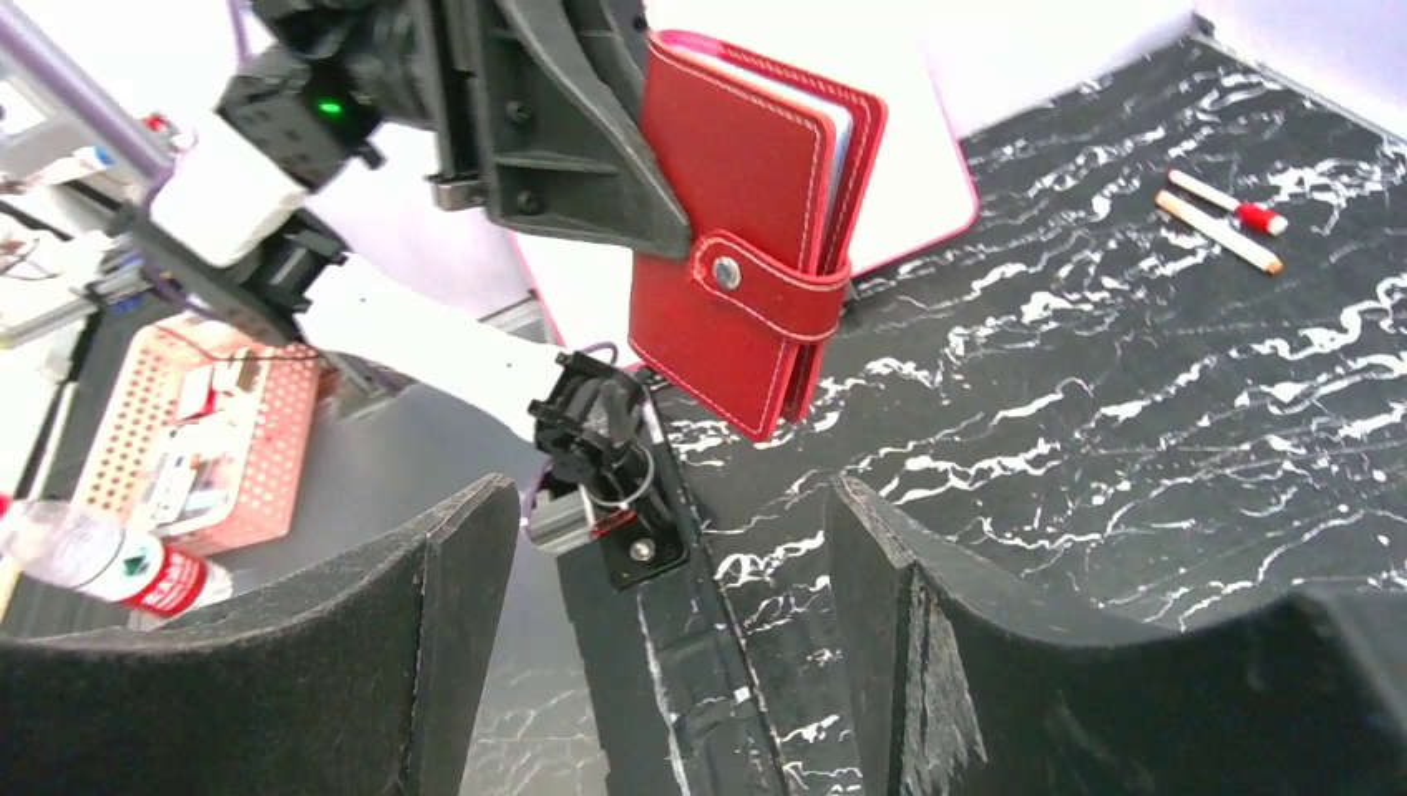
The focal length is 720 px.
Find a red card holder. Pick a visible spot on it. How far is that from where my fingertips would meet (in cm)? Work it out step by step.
Where the fingertips would meet: pixel (666, 490), depth ≈ 14.9 cm
Red card holder: pixel (735, 307), depth ≈ 20.8 cm
Ahead = object depth − fingertip depth = 20.8 − 14.9 = 5.9 cm
Right of the fingertips ≈ 1.7 cm
Down from the fingertips ≈ -4.6 cm
Distance = √(ahead² + right² + down²) = √(5.9² + 1.7² + (-4.6)²) = 7.7 cm
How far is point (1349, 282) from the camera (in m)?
0.56
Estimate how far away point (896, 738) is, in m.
0.09
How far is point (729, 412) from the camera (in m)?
0.23
